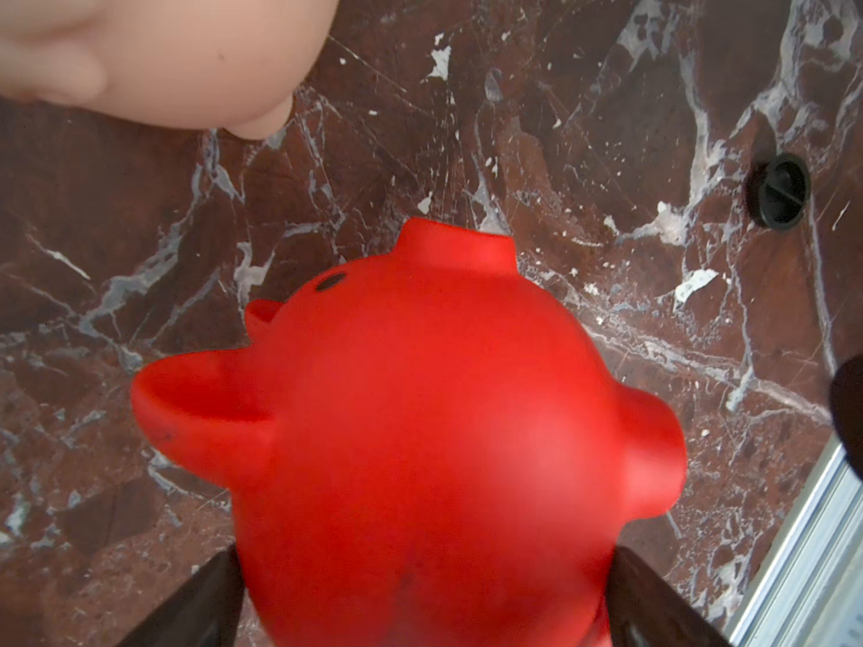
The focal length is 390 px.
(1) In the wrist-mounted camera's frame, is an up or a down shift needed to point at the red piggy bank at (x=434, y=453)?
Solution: up
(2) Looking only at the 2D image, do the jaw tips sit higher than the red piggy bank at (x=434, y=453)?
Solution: no
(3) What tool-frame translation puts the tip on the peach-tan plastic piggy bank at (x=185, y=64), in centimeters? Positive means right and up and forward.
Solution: (-4.6, 10.0, 2.9)
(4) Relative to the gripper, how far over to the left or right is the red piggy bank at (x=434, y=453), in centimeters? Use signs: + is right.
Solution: 0.2
